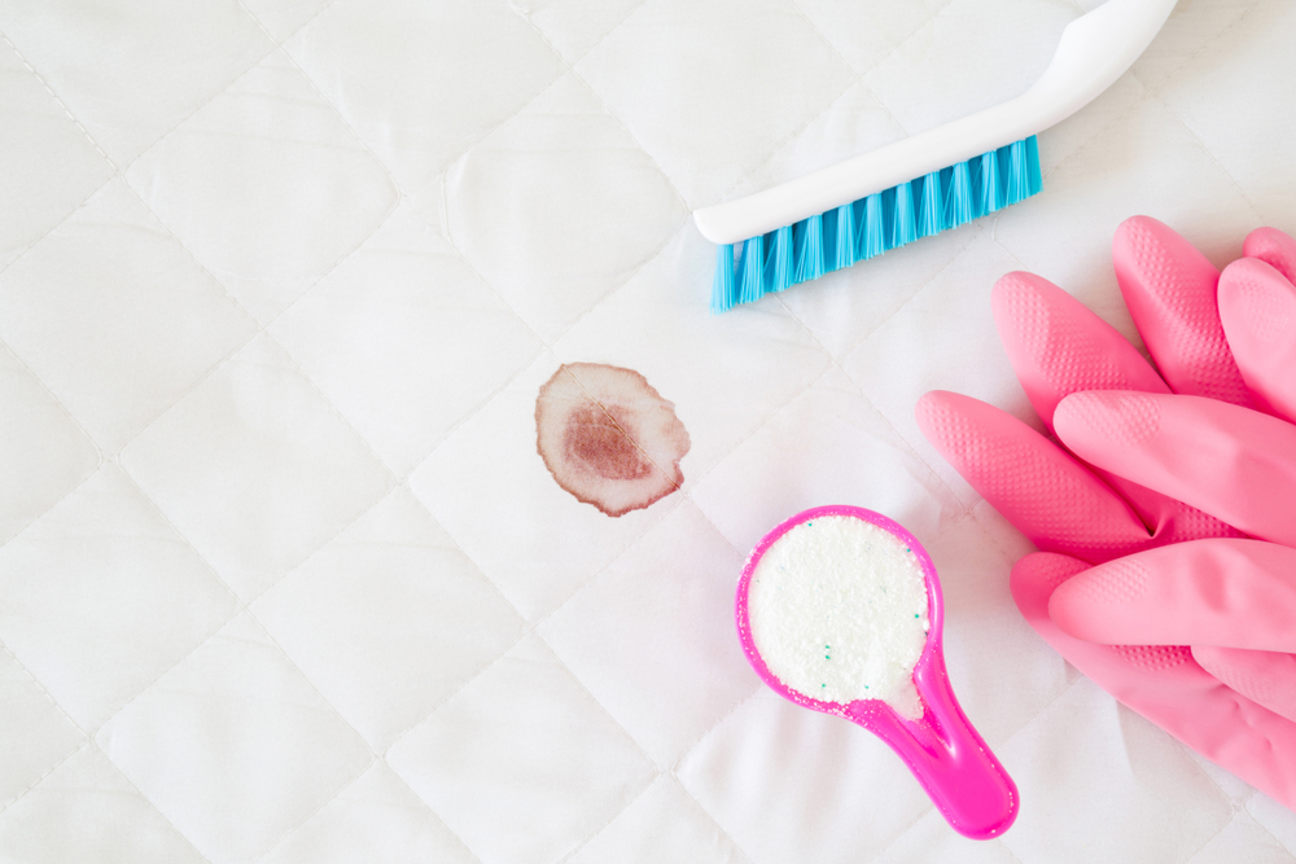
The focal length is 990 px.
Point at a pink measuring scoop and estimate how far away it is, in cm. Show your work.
Location: (941, 716)
Edges: (780, 525), (1003, 830)
Span in pixels = sqrt((1003 - 780)^2 + (830 - 525)^2) = 378 px
True span ≈ 10.1 cm
Distance from the camera = focal length * true span / span in pixels = 990 * 10.1 / 378 = 26.5 cm
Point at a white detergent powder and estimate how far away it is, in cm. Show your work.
Location: (841, 612)
Edges: (789, 531), (911, 718)
Span in pixels = sqrt((911 - 789)^2 + (718 - 531)^2) = 223 px
True span ≈ 6.0 cm
Distance from the camera = focal length * true span / span in pixels = 990 * 6.0 / 223 = 26.6 cm
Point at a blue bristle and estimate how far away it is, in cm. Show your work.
Location: (878, 224)
Edges: (712, 286), (1038, 162)
Span in pixels = sqrt((1038 - 712)^2 + (286 - 162)^2) = 349 px
True span ≈ 10.0 cm
Distance from the camera = focal length * true span / span in pixels = 990 * 10.0 / 349 = 28.4 cm
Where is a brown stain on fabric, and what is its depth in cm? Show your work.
Location: (609, 437)
Edges: (548, 380), (669, 494)
Span in pixels = sqrt((669 - 548)^2 + (494 - 380)^2) = 166 px
True span ≈ 4.8 cm
Distance from the camera = focal length * true span / span in pixels = 990 * 4.8 / 166 = 28.6 cm
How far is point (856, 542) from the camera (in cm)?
26.9
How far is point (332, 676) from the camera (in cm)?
28.8
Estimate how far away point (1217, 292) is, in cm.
27.6
